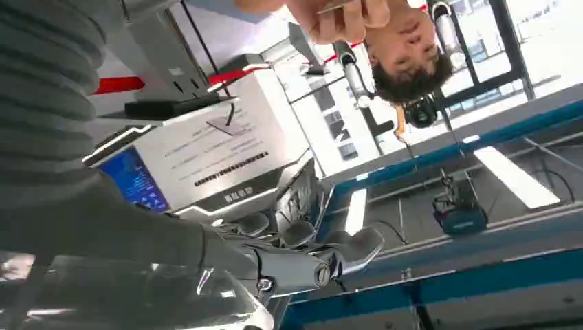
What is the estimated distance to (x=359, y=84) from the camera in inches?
74.97

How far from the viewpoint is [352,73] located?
1.887m
